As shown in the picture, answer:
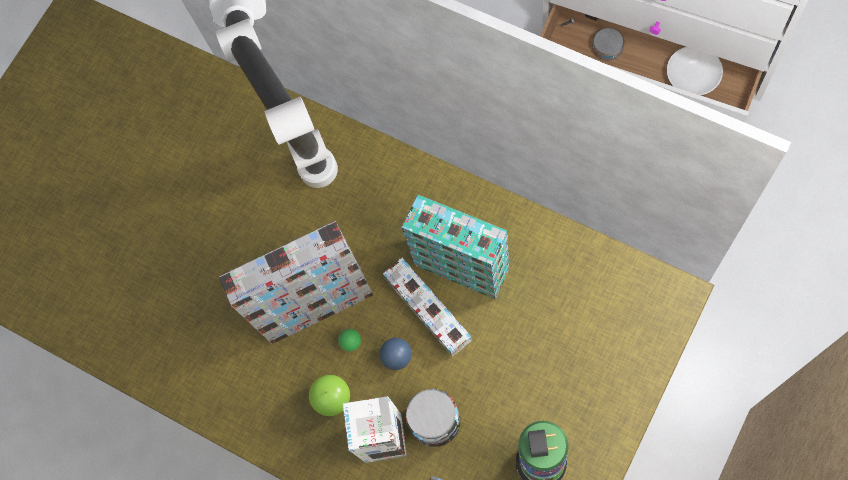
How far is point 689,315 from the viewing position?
1.907m

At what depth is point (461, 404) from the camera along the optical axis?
6.222 ft

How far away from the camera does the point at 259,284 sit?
1.694m

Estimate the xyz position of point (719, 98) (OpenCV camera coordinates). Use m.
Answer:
(0.778, -0.373, 2.877)

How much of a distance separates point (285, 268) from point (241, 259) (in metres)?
0.339

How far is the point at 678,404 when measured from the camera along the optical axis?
2.667 metres

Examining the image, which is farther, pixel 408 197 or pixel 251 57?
pixel 408 197

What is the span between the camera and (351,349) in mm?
1917

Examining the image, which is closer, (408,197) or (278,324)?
(278,324)

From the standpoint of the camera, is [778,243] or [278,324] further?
[778,243]

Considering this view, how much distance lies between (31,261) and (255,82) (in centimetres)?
64.3

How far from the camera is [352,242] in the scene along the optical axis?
2004 mm

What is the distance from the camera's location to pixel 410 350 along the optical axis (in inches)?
74.67

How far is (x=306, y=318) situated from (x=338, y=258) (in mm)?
238

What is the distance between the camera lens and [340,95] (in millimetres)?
2756

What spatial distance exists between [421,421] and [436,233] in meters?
0.313

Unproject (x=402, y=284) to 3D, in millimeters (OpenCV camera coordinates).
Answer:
(-38, 79, 1930)
